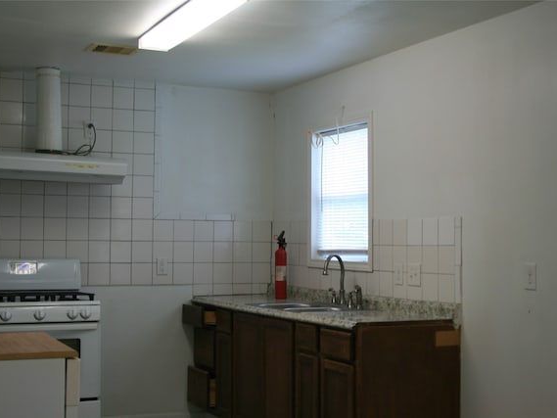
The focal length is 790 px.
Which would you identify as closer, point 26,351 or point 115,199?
point 26,351

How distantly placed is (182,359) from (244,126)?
6.02 ft

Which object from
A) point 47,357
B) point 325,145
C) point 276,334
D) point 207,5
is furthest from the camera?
point 325,145

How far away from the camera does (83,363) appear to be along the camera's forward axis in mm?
4978

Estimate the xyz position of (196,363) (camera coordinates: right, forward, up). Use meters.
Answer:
(-0.61, 5.79, -1.14)

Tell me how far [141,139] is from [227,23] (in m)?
1.77

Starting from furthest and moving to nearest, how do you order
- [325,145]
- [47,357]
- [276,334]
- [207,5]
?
1. [325,145]
2. [276,334]
3. [207,5]
4. [47,357]

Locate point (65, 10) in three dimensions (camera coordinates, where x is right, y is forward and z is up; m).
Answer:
(-1.09, 4.02, 1.02)

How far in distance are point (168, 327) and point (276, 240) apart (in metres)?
1.06

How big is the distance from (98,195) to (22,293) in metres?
0.88

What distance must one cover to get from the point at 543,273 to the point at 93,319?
282cm

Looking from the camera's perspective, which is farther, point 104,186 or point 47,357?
point 104,186

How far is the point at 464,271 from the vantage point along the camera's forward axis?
163 inches

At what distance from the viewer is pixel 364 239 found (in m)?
5.07

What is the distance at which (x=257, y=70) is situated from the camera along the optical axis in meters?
5.37

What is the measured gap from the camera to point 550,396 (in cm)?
360

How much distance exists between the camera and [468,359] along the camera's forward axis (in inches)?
161

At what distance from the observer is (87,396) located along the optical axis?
16.3 feet

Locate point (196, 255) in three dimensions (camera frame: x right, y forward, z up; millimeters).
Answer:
(-616, 5892, -352)

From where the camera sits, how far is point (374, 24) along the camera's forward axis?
4182 mm

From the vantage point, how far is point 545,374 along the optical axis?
3632 millimetres

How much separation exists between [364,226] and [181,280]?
1.54m
